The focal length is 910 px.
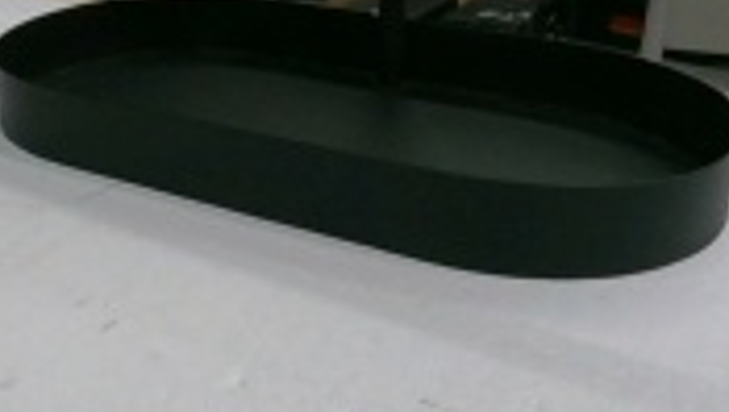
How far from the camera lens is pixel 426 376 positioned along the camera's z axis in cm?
23.0

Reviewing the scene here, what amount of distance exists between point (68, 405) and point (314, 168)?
4.38 inches

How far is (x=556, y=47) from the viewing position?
39.7 centimetres

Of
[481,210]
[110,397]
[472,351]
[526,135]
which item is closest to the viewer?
[110,397]

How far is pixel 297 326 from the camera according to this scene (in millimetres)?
246

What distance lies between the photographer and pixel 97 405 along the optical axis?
20.8 cm

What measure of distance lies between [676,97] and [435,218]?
0.466 ft

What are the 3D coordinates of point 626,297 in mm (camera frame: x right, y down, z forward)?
(74, 26, 271)

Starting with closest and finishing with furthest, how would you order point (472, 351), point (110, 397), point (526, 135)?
1. point (110, 397)
2. point (472, 351)
3. point (526, 135)

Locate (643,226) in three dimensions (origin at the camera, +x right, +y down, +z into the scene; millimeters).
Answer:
(80, 6, 276)

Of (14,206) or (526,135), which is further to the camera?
(526,135)

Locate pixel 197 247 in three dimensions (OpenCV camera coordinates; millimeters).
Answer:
(-53, 13, 282)

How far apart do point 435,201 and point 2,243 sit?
0.14m

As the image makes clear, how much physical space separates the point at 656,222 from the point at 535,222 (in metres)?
0.04

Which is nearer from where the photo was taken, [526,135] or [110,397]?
[110,397]

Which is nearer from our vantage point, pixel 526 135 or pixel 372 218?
pixel 372 218

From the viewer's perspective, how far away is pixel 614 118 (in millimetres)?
388

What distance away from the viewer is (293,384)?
0.22 m

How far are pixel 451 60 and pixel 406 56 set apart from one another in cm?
2.1

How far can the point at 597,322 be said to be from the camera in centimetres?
25.8

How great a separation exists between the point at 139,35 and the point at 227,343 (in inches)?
9.96

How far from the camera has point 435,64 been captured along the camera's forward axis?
1.381 ft

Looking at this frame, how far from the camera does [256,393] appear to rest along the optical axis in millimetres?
218
